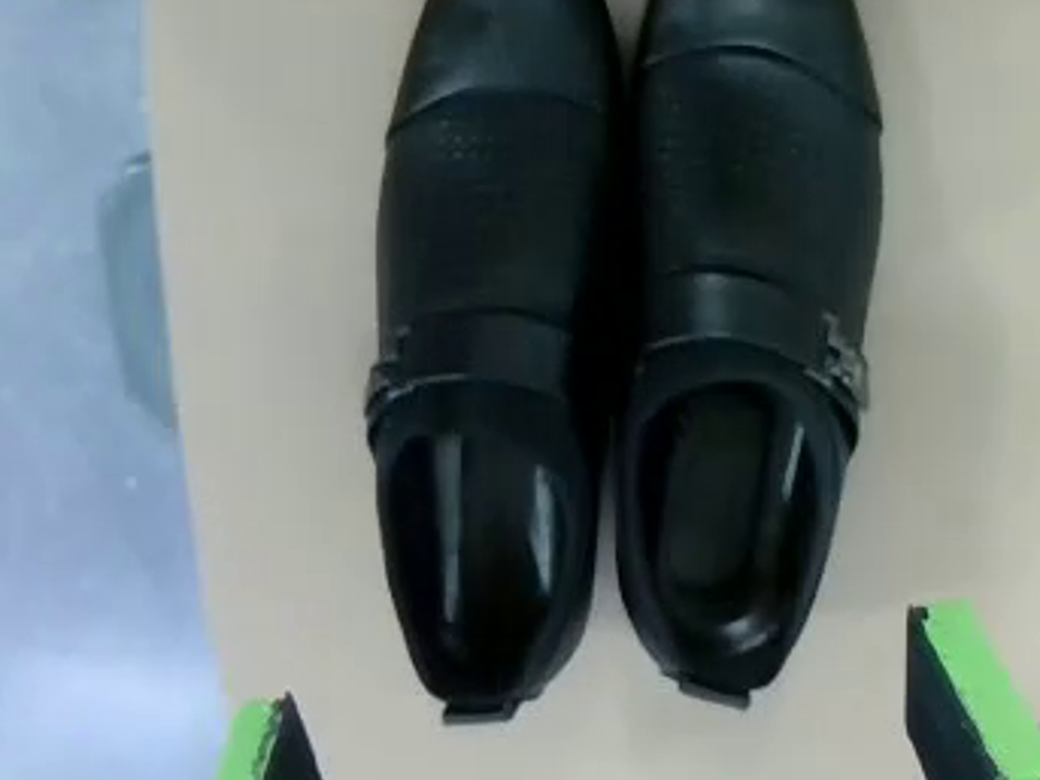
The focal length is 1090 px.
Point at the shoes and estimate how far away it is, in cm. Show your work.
Location: (723, 201)
Edge pixels: (381, 284), (865, 311)
Apparent size = sqrt((865 - 381)^2 + (311 - 284)^2) = 485 px
Physical size: about 16.1 cm
Depth = focal length * physical size / apparent size = 1090 * 16.1 / 485 = 36.2 cm
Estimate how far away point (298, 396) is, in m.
0.43
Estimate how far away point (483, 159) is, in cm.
34.9
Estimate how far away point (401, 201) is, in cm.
36.4
